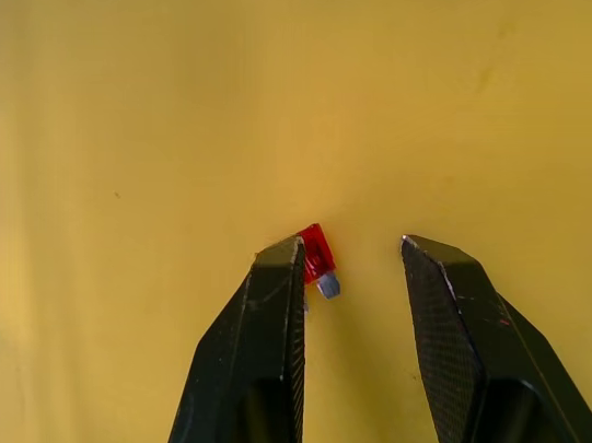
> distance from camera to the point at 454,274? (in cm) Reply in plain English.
The depth of the point at 454,274 is 7.3 centimetres.
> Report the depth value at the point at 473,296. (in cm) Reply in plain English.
The distance between the lens and the point at 473,296 is 6.8 centimetres.
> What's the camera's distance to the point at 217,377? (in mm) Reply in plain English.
Along the camera's viewing axis, the point at 217,377 is 63 millimetres out.
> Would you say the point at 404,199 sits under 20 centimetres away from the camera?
yes
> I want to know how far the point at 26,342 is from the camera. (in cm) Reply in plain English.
Seen from the camera, the point at 26,342 lies at a depth of 14.7 centimetres.
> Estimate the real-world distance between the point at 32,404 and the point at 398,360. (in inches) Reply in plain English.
Measured in 3D, the distance from the point at 32,404 to the point at 398,360 is 4.9 inches.
